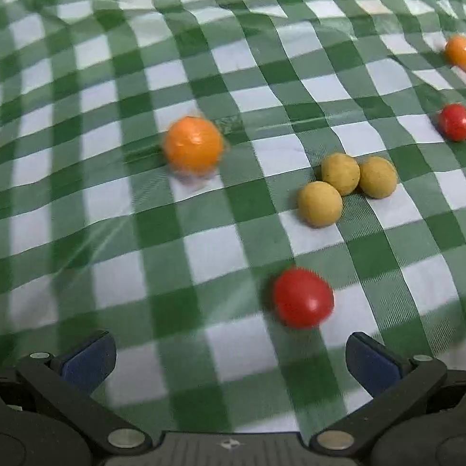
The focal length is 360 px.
Measure the width of the red tomato near (305, 301) from the image. Roughly is fine.
Answer: 32 mm.
